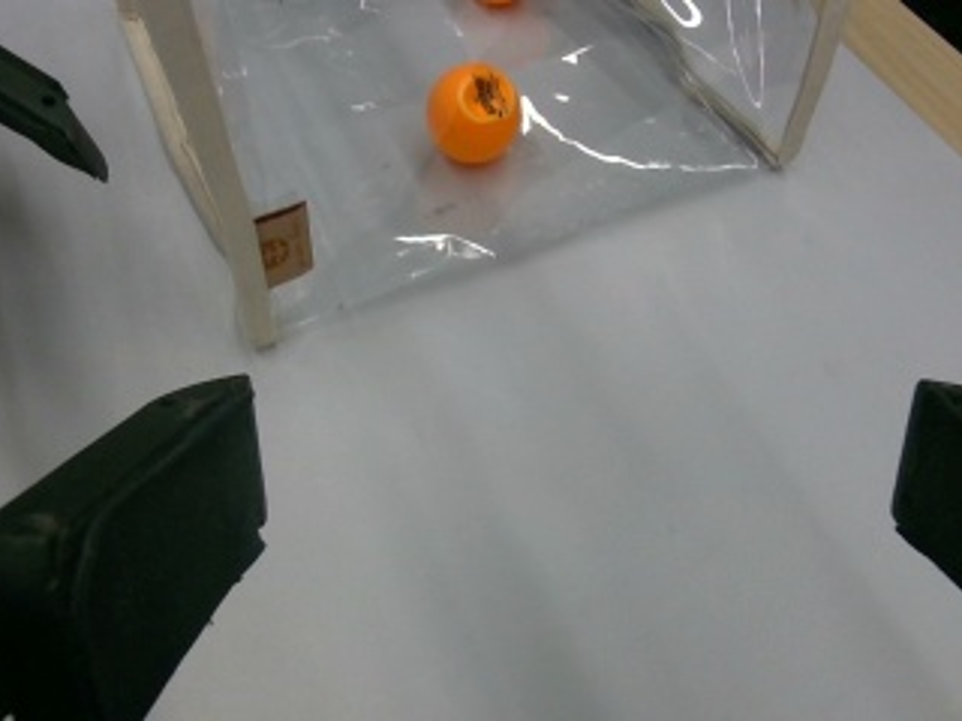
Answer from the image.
Operator: is the orange ball seen at (x=473, y=106) thinner than 0.02 m across
Answer yes or no.
Robot: no
